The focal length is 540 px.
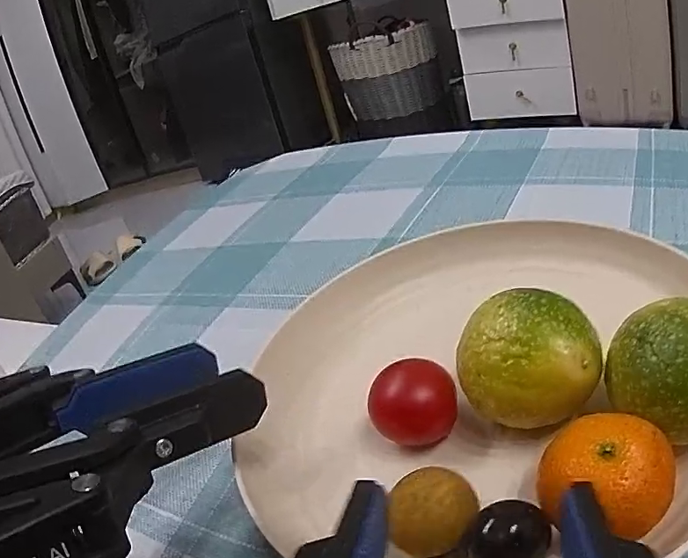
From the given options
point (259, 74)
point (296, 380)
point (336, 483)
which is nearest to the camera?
point (336, 483)

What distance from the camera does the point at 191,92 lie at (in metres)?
2.26

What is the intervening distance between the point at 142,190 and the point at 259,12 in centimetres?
151.5

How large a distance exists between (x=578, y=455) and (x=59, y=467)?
135 mm

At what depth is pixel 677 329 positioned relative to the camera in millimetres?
138

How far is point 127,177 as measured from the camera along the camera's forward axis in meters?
3.17

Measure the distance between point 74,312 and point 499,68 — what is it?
5.026 ft

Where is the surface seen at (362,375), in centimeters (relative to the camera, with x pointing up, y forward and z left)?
(-4.3, 23.9, -0.8)

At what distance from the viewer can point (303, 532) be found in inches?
6.65

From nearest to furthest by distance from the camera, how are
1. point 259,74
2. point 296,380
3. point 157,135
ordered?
1. point 296,380
2. point 259,74
3. point 157,135

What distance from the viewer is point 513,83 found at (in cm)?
161.3

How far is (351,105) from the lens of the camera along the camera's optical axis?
1.94 meters

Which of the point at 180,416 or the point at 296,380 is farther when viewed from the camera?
the point at 296,380

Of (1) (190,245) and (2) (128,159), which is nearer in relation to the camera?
(1) (190,245)

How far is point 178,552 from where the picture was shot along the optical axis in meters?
0.20

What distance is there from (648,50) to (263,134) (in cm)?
146.3

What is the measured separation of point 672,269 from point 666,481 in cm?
11.8

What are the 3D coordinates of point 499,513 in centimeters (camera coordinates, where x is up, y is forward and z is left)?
(-6.4, 13.4, -4.1)

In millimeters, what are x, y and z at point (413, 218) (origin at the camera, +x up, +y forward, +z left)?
(43, 375, -47)

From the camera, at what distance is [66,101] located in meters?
2.91

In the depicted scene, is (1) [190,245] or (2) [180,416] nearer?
(2) [180,416]

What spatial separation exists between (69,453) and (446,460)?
131 millimetres

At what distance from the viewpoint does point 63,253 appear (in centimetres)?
172.1
